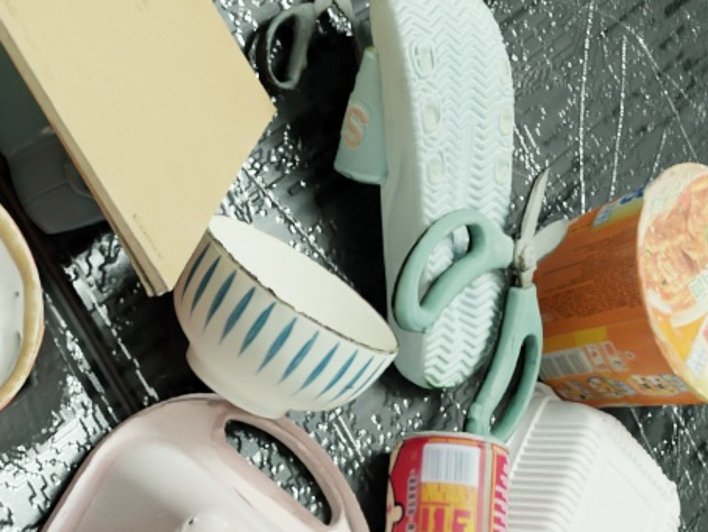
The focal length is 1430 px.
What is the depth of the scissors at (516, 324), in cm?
81.4
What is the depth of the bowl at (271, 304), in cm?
71.3
